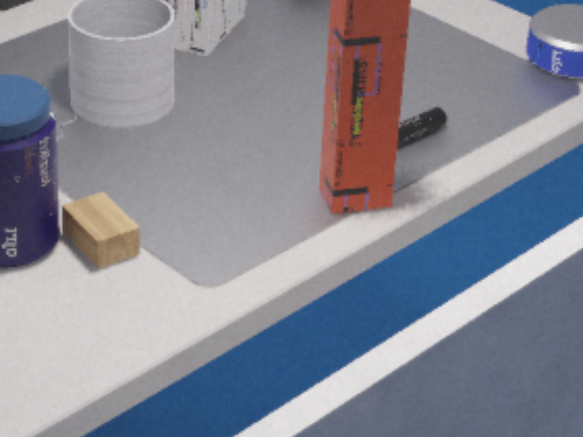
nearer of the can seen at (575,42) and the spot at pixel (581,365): spot at pixel (581,365)
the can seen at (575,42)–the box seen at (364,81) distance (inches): 12.0
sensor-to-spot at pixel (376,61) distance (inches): 45.1
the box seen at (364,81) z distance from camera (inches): 45.4
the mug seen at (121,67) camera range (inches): 50.0
